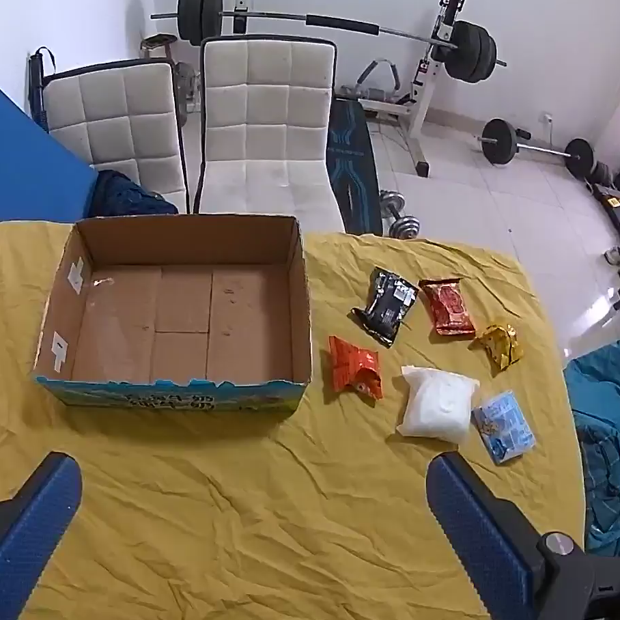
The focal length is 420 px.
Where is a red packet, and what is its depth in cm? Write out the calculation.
Location: (354, 364)
Edges: (332, 369), (379, 365)
Span in the image = √((379 − 332)² + (369 − 365)²) = 47 px
Real span ≈ 7.1 cm
Distance = focal length × real span / span in the image = 420 × 7.1 / 47 = 63.4 cm
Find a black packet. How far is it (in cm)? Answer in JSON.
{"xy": [392, 297], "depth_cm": 67.9}
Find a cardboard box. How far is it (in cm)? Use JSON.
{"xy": [183, 313], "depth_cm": 65.7}
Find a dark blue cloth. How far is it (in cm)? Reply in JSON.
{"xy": [119, 195], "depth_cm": 110.2}
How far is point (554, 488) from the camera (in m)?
0.529
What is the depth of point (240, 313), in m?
0.660
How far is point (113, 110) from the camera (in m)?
1.008
